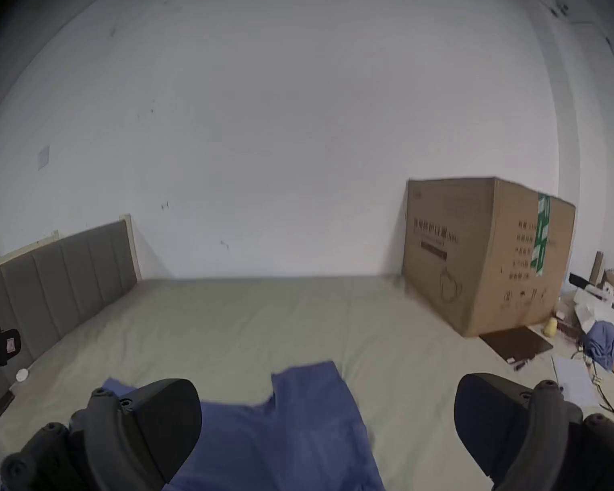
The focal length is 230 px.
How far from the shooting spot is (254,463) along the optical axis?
0.246 m

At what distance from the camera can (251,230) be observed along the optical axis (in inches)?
43.39

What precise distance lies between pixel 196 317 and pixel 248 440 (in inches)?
20.77

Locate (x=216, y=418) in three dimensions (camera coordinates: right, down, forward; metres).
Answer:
(-0.181, 0.319, 0.330)

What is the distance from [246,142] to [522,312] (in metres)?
1.346

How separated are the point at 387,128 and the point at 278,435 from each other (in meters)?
1.212

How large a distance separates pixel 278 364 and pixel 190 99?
4.116ft

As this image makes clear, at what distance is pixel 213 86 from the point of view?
93.0cm

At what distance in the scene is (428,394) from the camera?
1.235 ft

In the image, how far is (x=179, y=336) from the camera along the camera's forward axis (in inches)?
23.85

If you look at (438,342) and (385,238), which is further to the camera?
(385,238)

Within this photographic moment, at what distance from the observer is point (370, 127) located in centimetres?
98.5

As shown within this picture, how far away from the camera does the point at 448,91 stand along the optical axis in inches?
35.47

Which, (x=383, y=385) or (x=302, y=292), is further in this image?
(x=302, y=292)

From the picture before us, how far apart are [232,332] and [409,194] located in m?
0.988

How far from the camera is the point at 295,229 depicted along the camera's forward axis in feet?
3.615

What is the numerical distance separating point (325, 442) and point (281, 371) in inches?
8.36

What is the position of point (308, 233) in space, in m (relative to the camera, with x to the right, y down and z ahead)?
(0.005, -0.057, 1.107)

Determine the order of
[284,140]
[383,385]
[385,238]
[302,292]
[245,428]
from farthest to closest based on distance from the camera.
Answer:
[385,238] > [284,140] > [302,292] > [383,385] > [245,428]

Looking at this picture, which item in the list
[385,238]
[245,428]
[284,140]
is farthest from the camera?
[385,238]

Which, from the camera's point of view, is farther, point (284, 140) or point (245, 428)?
point (284, 140)

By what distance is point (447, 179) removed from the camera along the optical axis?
70.0 cm

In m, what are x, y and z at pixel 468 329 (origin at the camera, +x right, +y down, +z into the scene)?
(0.500, 0.251, 0.558)
